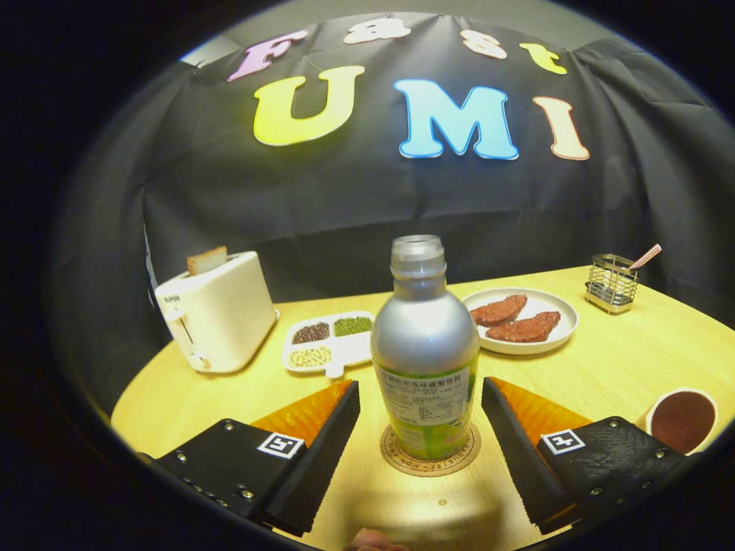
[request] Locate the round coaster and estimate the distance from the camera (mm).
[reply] (431, 468), 136 mm
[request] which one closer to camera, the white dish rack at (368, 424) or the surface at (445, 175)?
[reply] can't see any white dish rack
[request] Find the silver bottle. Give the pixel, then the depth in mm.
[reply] (425, 348), 102 mm
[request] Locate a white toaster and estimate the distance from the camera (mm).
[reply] (218, 310), 293 mm
